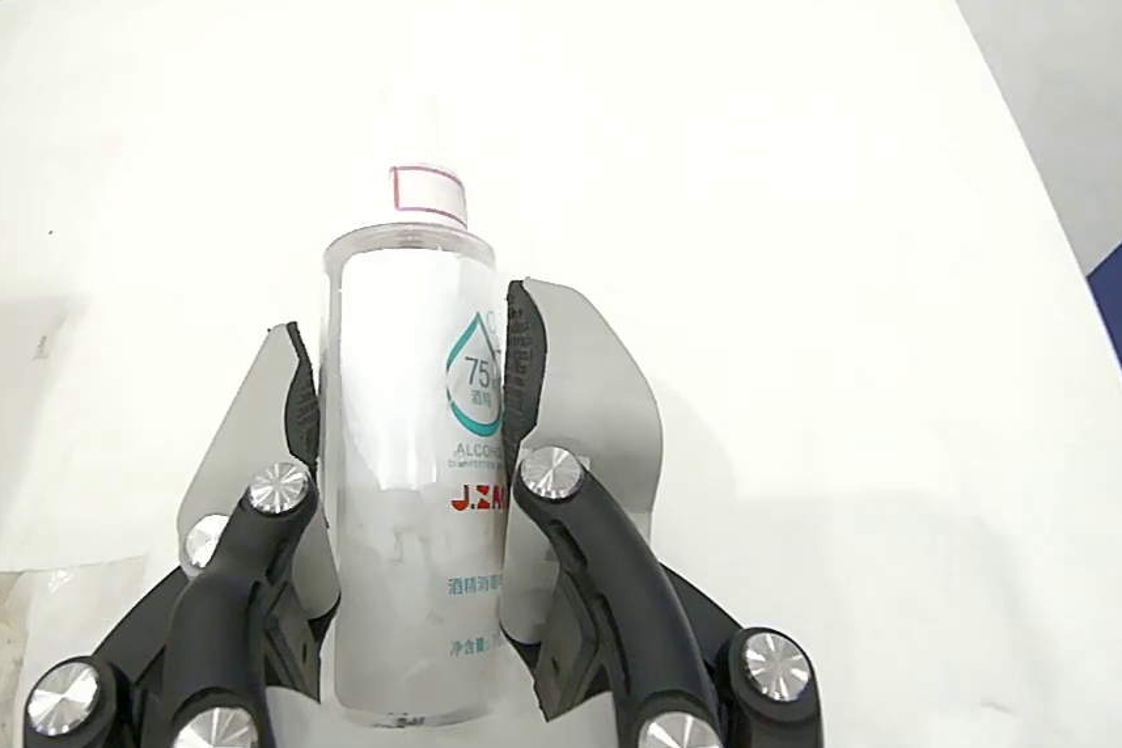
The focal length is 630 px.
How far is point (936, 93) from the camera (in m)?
0.161
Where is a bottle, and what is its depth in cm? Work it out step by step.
Pixel: (411, 333)
Edge pixels: (322, 446), (500, 443)
Size in pixels = √((500 - 322)² + (446 - 443)²) = 178 px
Physical size ≈ 3.0 cm
Depth = focal length · physical size / size in pixels = 630 · 3.0 / 178 = 10.6 cm
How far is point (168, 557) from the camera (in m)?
0.167
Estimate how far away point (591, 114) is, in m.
0.191
